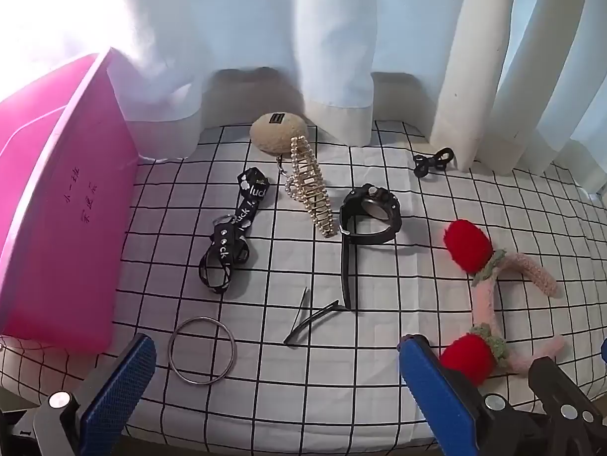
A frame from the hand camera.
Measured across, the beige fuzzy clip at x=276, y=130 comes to 7.7 cm.
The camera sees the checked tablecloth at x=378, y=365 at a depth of 27.3 cm.
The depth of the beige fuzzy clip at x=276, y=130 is 36.7 cm.
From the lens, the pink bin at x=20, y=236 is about 14.7 cm away.
